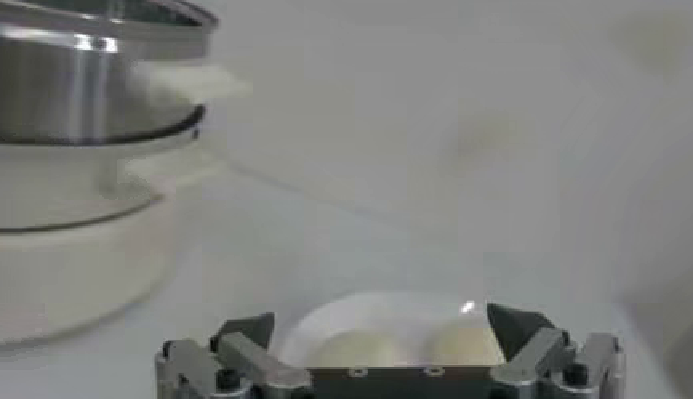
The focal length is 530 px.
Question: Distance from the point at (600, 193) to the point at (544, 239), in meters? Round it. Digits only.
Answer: 0.09

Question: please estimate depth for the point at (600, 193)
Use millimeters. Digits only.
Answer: 631

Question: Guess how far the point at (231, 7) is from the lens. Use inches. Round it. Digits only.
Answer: 26

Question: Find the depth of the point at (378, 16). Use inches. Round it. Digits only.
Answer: 25

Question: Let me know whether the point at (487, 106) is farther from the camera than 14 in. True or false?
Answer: true

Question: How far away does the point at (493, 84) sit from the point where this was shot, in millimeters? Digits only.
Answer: 622

